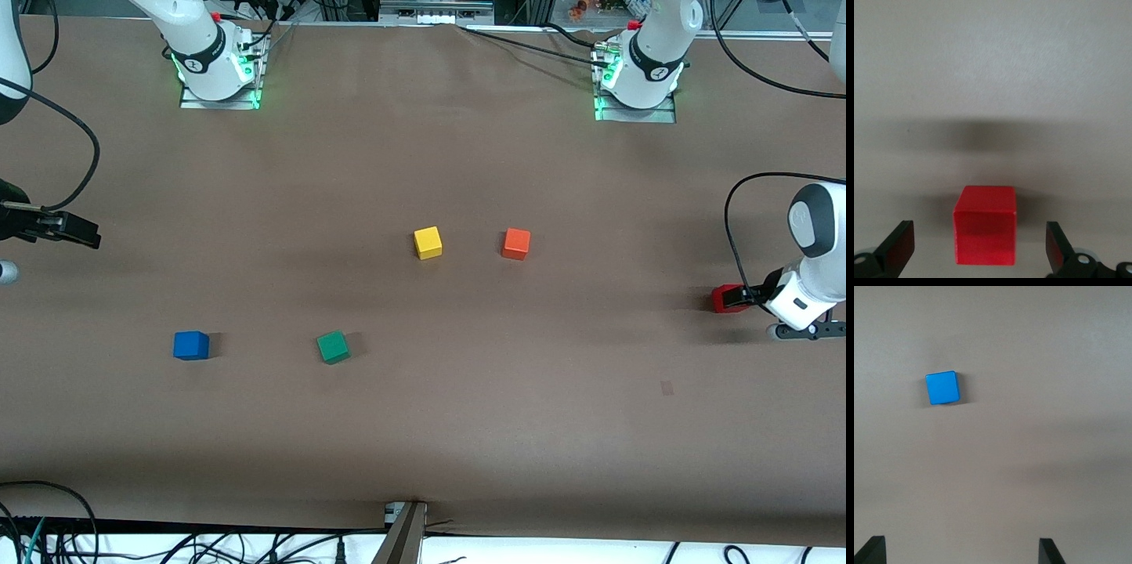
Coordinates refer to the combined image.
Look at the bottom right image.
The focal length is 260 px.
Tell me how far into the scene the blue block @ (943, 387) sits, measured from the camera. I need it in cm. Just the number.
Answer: 42.8
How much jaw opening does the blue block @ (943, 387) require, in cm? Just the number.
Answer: 5.1
